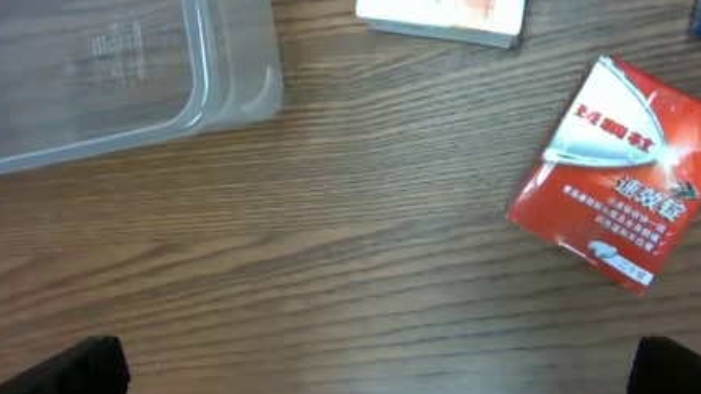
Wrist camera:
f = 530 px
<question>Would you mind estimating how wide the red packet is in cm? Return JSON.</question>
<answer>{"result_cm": 7.0}</answer>
